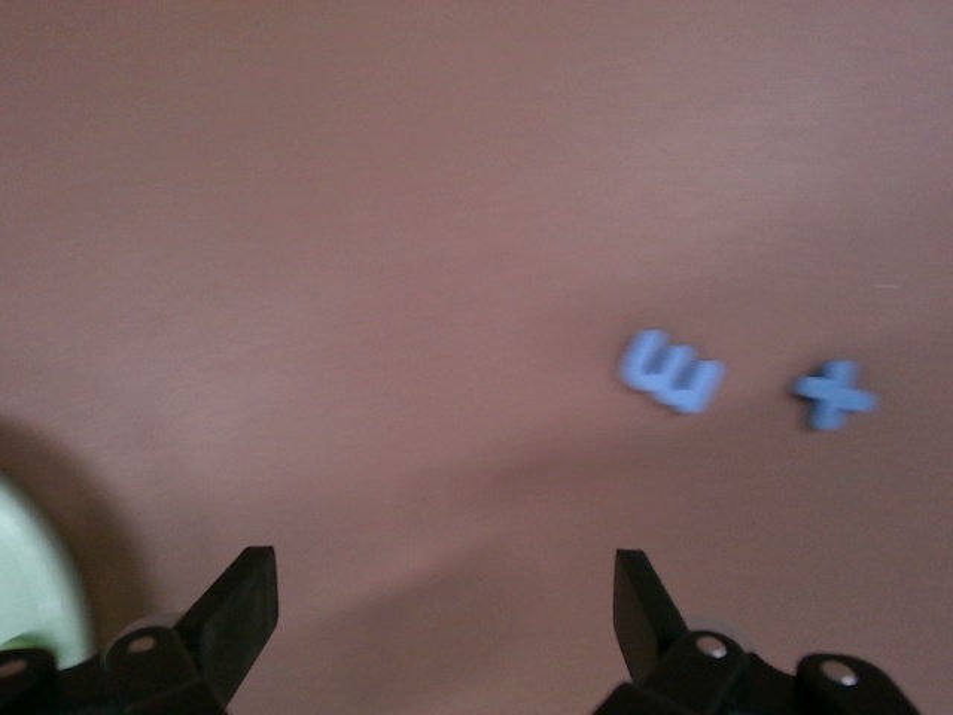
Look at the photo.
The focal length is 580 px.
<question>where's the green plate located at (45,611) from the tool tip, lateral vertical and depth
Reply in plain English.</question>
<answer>0.175 m to the left, 0.050 m down and 0.075 m forward to get there.</answer>
